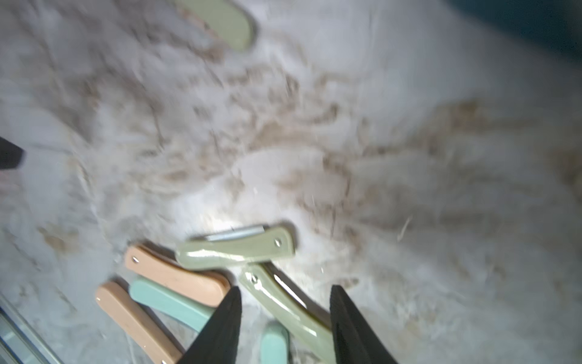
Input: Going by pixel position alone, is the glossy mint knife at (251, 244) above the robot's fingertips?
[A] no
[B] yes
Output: B
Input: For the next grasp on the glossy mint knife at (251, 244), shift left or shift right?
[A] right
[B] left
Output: B
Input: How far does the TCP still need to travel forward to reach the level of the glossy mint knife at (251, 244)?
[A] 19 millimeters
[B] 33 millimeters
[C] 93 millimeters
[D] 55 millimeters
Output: D
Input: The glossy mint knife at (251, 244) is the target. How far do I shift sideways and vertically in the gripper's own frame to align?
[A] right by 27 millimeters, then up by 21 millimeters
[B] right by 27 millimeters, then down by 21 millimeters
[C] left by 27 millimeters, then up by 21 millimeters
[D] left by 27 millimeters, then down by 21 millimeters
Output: D
